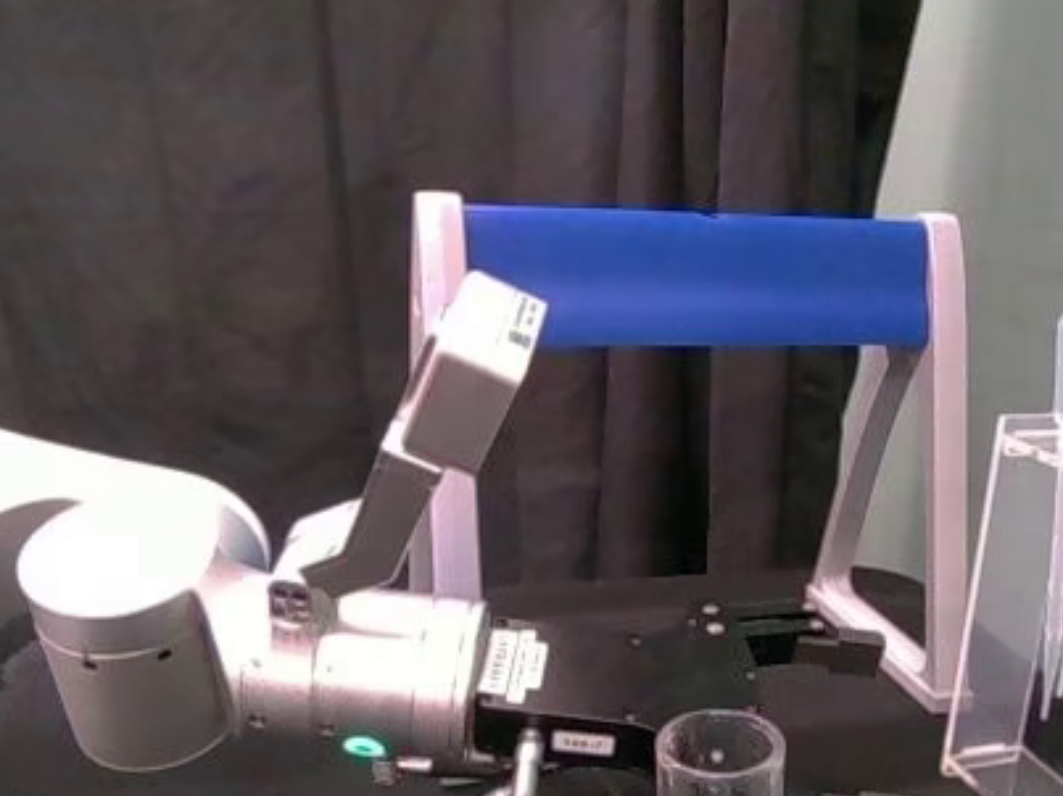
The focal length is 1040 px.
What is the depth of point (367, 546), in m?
0.314
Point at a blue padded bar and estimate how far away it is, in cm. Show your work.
Location: (629, 280)
Edge pixels: (696, 214), (696, 346)
Span in pixels = 346 - 214 = 132 px
Real span ~ 6.7 cm
Depth = focal length * real span / span in pixels = 1040 * 6.7 / 132 = 52.8 cm
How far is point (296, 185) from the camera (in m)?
1.100
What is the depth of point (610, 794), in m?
0.511
